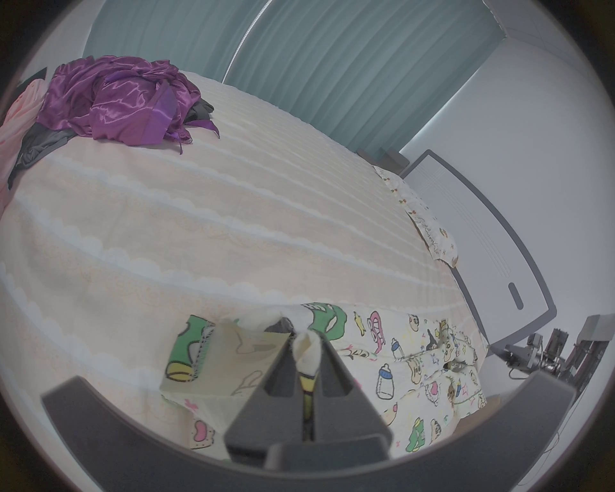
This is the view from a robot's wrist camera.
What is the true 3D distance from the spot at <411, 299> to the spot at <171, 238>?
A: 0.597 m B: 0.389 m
B

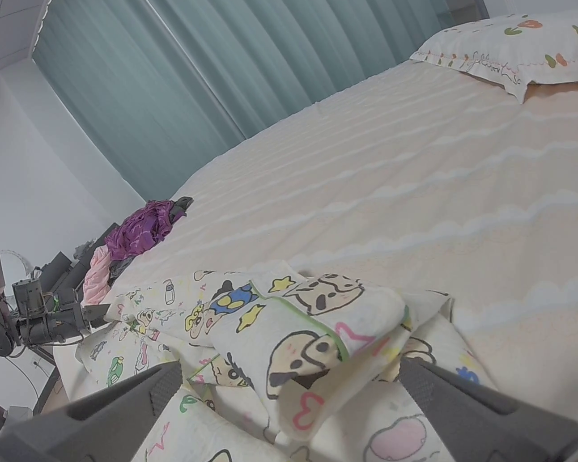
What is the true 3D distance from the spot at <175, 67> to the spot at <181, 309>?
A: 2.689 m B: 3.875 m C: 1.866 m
C

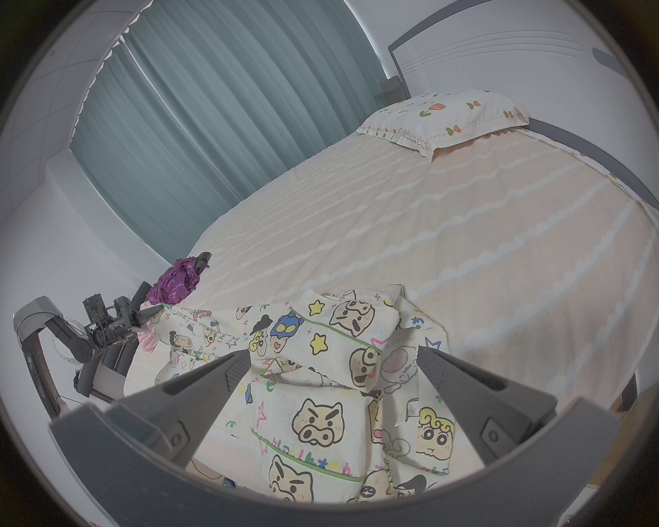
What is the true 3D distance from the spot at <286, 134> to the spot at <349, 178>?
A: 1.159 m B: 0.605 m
A

